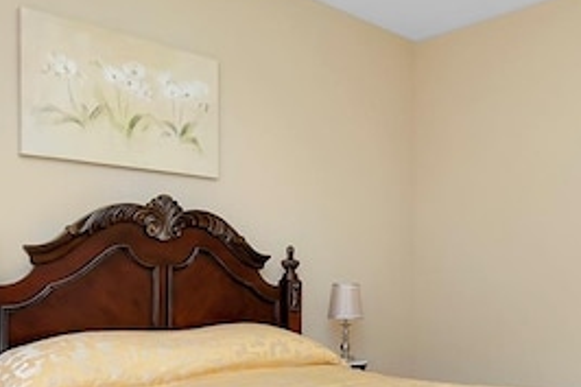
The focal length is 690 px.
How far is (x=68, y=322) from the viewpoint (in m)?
3.12

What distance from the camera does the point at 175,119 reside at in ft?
12.1

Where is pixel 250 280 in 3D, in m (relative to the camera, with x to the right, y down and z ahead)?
(-0.20, 0.47, 3.74)

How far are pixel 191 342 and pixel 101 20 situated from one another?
1573mm

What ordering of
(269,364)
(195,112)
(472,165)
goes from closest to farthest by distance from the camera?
(269,364) → (195,112) → (472,165)

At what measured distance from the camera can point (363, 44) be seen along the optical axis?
4.67m

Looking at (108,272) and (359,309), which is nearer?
(108,272)

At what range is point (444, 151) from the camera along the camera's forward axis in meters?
4.65

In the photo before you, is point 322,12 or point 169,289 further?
point 322,12

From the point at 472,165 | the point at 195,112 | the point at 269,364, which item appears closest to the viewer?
the point at 269,364

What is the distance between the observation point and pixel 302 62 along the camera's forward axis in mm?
4317

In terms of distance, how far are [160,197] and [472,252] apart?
200cm

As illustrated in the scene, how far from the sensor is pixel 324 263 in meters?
4.26

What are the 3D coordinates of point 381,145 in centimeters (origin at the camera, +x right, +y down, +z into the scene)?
(62, -32, 468)

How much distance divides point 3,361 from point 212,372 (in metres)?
0.76

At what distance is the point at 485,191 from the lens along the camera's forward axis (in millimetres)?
4329

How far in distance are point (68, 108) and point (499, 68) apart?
2.52m

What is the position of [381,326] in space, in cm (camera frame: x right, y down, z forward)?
(60, 88, 450)

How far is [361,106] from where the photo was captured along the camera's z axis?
4.60 metres

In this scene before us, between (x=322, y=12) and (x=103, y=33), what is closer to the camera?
(x=103, y=33)

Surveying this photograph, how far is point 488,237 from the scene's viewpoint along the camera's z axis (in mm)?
4270

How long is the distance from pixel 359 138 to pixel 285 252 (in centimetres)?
98

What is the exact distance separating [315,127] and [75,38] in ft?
4.73
